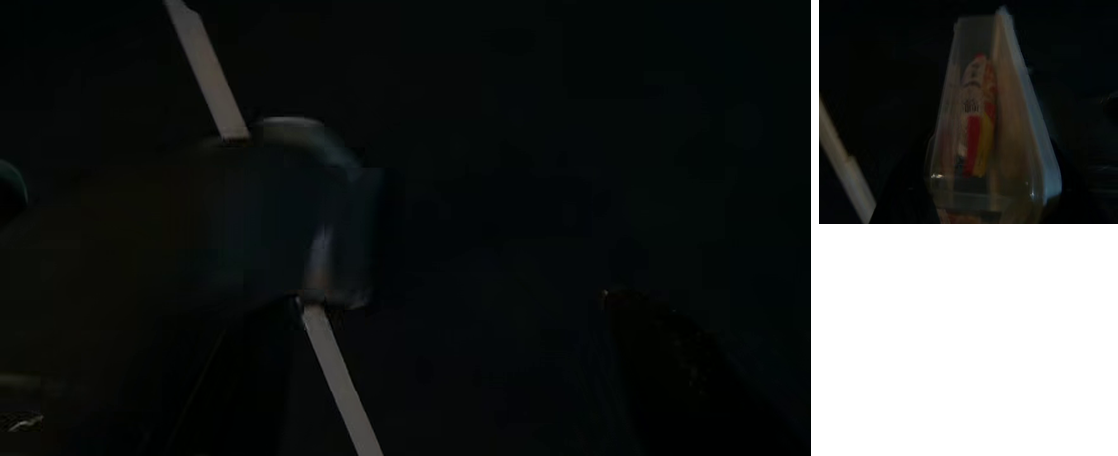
Find the distance between pixel <982, 152> and the camera. Tell me briefly.
Answer: Depth: 4.1 inches.
Find the distance between pixel <972, 169> and the camera. Tell me briefly.
Answer: Depth: 3.7 inches.
Find the distance between pixel <1038, 153> and the camera. Tell me briefly.
Answer: Depth: 3.0 inches.
Find the distance between pixel <1051, 144> and the camera. Tell me briefly.
Answer: Depth: 3.1 inches.
Find the distance between pixel <978, 124> and the camera. Tell me briefly.
Answer: Depth: 4.4 inches.
Find the distance between pixel <1044, 156> and the camera. Tell me briefly.
Answer: Depth: 2.9 inches.
